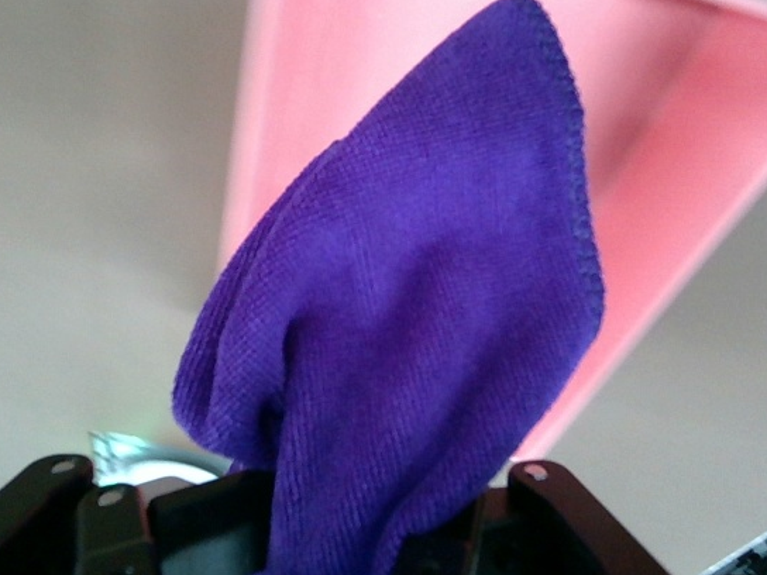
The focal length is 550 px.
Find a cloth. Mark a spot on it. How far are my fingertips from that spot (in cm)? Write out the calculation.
Where the fingertips would meet: at (332, 440), depth ≈ 16.4 cm
Cloth: at (408, 309), depth ≈ 9.8 cm
Ahead = object depth - fingertip depth = 9.8 - 16.4 = -6.6 cm
Right of the fingertips ≈ 1.8 cm
Down from the fingertips ≈ -4.8 cm
Distance = √(ahead² + right² + down²) = √((-6.6)² + 1.8² + (-4.8)²) = 8.4 cm
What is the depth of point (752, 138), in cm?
26.8
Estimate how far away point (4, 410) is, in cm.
58.6
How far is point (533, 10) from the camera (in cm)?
9.6
